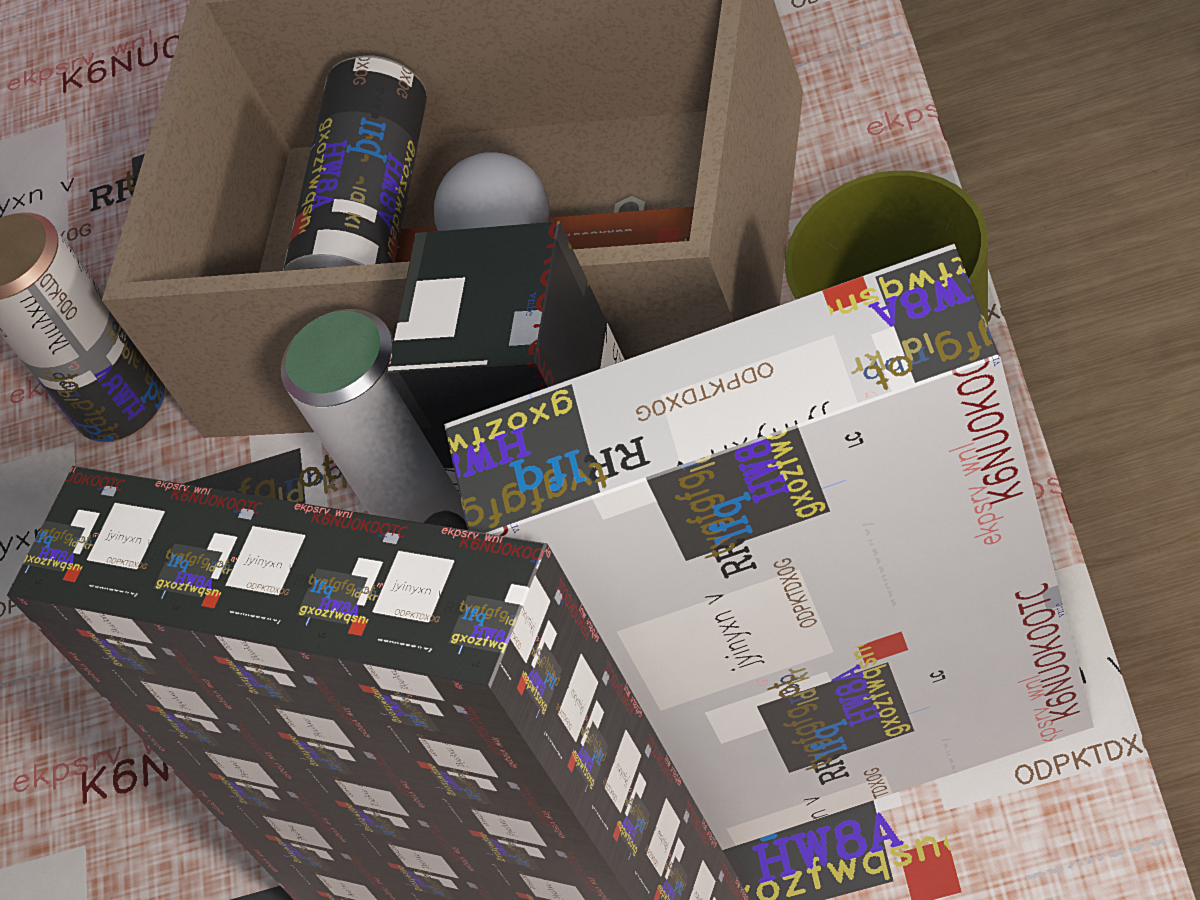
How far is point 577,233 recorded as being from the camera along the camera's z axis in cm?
120.9

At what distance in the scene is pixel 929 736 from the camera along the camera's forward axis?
1.01 m

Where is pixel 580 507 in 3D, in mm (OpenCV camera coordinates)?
(-7, 20, 831)

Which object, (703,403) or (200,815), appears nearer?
(703,403)

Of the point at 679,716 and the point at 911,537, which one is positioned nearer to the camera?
the point at 911,537

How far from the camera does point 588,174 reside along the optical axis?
128.2 cm

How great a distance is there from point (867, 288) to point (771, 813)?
281 mm

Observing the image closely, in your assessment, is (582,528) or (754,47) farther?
(754,47)

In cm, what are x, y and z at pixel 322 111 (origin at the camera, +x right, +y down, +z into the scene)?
(-14.2, -17.3, 124.5)

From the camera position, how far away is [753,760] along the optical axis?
0.99 metres

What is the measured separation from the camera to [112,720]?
1176 mm

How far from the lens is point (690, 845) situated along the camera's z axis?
95.9 cm

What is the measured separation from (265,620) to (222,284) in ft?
1.20

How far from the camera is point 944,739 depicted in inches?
39.81

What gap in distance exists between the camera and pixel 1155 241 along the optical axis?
2.28m

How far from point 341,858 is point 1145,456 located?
4.320ft

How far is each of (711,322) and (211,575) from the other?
353 millimetres
